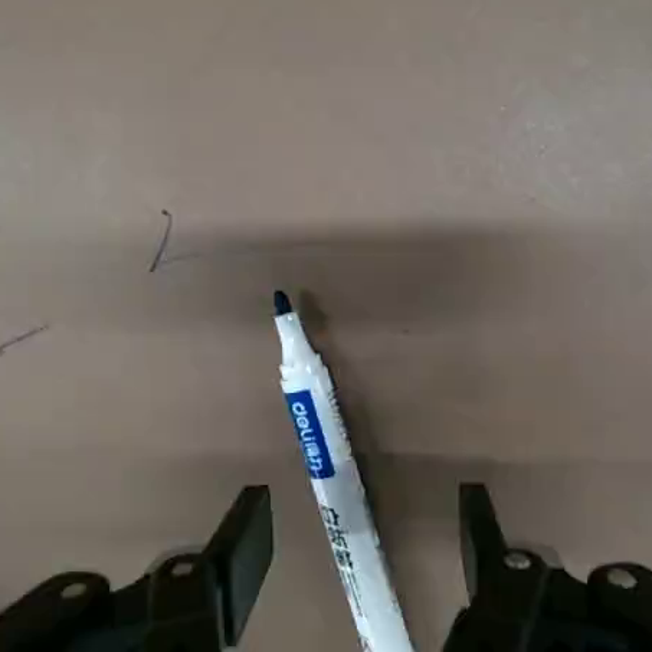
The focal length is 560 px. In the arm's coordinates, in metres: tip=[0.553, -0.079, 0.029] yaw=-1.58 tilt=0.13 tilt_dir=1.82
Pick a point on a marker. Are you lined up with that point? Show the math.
Marker: pixel (337, 487)
Going straight down, the gripper lands at: (383, 466)
Gap right in the picture ≈ -0.012 m
Gap up in the picture ≈ -0.002 m
Picture right, in the arm's axes = (cos(yaw), sin(yaw)) = (cos(-1.58), sin(-1.58)) = (-0.009, -1.000)
Picture up, in the arm's axes = (-sin(yaw), cos(yaw)) = (1.000, -0.009)
Move = gap right * picture right + gap up * picture up = -0.012 * (-0.009, -1.000) + (-0.002) * (1.000, -0.009) = (-0.002, 0.012) m
Target = tip + move = (0.553, -0.079) + (-0.002, 0.012) = (0.551, -0.067) m
Distance to move = sqrt((-0.002)^2 + 0.012^2) = 0.012 m
Lined up (within 0.02 m)? 0.012 < 0.02, so yes
